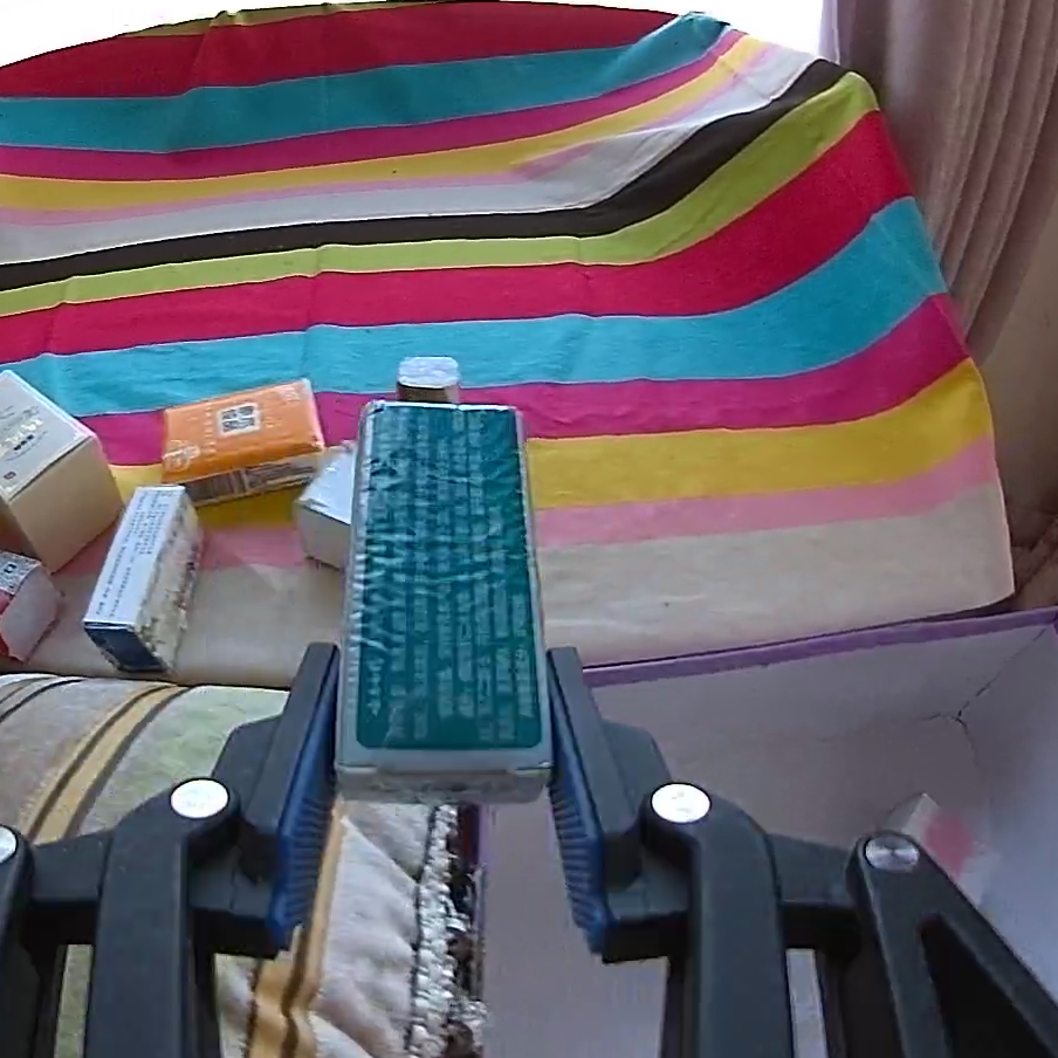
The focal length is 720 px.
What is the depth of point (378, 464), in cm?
12.3
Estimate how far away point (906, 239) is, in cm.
34.3
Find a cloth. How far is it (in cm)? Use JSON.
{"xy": [657, 232], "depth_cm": 48.1}
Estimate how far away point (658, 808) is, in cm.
7.5
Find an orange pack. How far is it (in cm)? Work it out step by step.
Pixel: (247, 442)
Edge pixels: (163, 461), (320, 427)
Size in the image = √((320 - 163)² + (461 - 427)²) = 161 px
Real size ≈ 7.3 cm
Distance = focal length × real size / size in the image = 720 × 7.3 / 161 = 32.6 cm
